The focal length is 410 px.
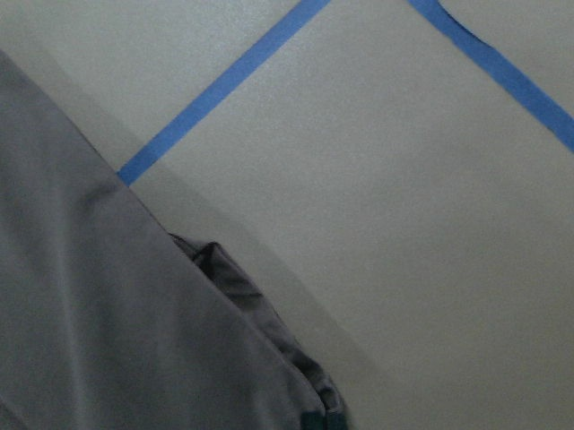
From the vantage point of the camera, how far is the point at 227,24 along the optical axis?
20.0 cm

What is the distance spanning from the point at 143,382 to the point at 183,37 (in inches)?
6.43

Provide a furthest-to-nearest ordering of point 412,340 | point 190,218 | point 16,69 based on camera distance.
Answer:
point 16,69, point 190,218, point 412,340

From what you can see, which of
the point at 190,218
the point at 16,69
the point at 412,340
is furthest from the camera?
the point at 16,69

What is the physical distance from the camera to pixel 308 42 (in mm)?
191

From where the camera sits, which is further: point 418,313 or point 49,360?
point 49,360

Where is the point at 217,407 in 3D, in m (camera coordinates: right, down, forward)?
(-0.030, 0.082, 0.175)

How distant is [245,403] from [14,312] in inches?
4.78

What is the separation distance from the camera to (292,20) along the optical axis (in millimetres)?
194

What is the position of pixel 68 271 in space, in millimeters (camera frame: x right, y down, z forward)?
(-102, 27, 193)

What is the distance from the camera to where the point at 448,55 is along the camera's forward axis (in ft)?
0.584

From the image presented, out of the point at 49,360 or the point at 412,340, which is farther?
the point at 49,360

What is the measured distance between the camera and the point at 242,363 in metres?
0.175

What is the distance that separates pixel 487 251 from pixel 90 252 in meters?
0.174

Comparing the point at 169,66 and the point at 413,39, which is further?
the point at 169,66

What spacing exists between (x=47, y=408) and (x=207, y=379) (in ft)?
0.263

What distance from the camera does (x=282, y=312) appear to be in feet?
0.583

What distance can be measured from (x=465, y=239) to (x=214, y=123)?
12.2 cm

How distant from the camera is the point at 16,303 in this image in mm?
200

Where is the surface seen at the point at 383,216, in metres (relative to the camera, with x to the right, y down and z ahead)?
(0.040, 0.001, 0.175)

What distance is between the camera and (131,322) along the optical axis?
7.35 inches

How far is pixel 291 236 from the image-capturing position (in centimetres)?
18.1
